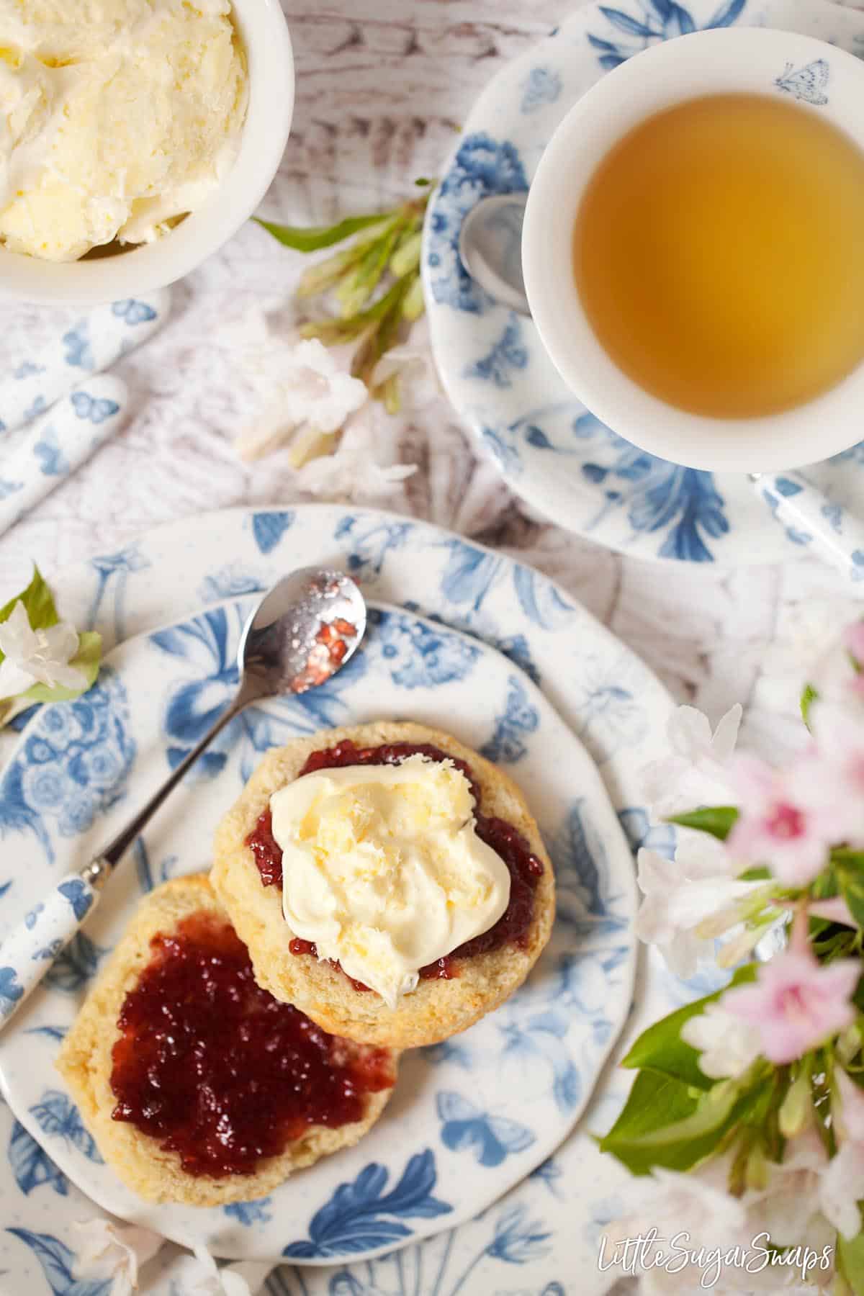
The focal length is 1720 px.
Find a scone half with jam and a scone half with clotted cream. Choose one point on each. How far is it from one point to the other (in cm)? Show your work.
Scone half with jam: at (210, 1063), depth ≈ 32.2 cm
Scone half with clotted cream: at (387, 881), depth ≈ 30.5 cm
Gap in the image plane ≈ 5.0 cm
Depth gap = 32.2 − 30.5 = 1.7 cm
Total distance = √(gap in the image plane² + depth gap²) = √(5.0² + 1.7²) = 5.3 cm
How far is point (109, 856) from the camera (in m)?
0.329
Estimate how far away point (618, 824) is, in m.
0.335
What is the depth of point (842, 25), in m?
0.310
